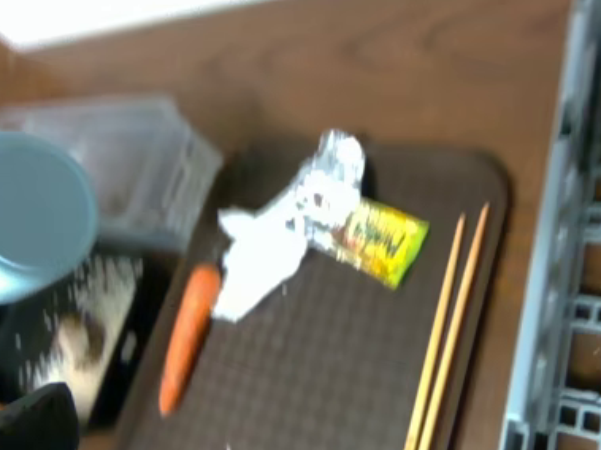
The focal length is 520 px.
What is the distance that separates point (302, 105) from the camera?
1.811 ft

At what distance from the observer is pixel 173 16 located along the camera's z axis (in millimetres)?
754

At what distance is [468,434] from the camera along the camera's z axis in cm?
33.8

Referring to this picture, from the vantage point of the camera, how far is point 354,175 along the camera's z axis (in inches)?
17.57

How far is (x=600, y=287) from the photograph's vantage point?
1.073ft

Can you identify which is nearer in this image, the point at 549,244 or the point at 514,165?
the point at 549,244

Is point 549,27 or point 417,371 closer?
point 417,371

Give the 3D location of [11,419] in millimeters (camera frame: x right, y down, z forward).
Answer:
(-43, 29, 80)

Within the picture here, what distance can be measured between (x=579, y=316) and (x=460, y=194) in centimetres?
13.3

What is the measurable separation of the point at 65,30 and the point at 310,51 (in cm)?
50.6

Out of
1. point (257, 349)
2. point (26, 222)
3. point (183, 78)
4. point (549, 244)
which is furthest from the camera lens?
point (183, 78)

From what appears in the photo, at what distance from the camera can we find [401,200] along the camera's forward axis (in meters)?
0.44

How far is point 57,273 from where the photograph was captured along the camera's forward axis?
341mm

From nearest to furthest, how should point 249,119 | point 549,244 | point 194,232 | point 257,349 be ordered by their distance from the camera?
point 549,244
point 257,349
point 194,232
point 249,119

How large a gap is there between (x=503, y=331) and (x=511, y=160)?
14.0cm

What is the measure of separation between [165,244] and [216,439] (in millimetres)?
202

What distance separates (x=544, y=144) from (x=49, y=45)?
0.85m

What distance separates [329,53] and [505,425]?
1.424 ft

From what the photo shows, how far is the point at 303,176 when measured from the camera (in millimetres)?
460

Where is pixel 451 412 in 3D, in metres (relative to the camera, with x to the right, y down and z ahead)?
(0.104, 0.129, 0.342)

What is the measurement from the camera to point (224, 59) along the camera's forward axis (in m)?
0.66

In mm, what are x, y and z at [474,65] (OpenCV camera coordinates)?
(159, -145, 457)

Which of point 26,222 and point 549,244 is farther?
point 26,222
